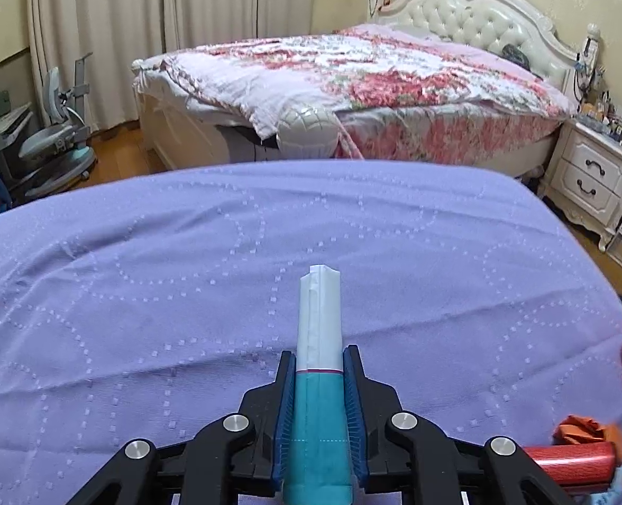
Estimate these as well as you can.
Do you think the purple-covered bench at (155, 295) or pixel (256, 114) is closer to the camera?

purple-covered bench at (155, 295)

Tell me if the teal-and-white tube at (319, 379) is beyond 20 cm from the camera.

No.

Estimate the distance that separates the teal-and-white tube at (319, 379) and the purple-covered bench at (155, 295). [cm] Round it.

13

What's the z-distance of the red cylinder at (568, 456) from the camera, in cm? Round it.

9

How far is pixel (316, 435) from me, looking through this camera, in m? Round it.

0.08

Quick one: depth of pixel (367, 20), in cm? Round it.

232

